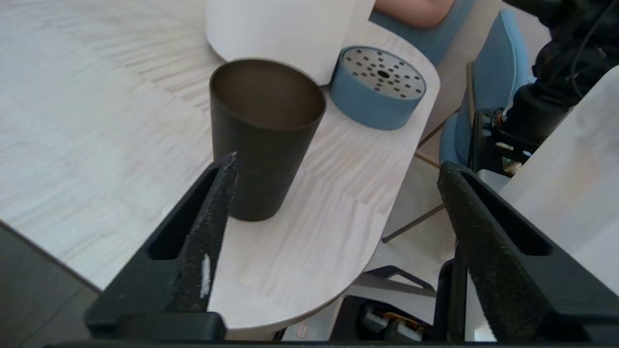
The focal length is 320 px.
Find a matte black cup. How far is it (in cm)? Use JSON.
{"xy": [267, 99], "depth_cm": 25.4}
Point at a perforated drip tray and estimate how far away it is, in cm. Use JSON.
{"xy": [377, 68], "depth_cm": 43.0}
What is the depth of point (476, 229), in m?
0.10
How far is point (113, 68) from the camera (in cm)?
38.5
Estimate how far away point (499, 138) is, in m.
0.57
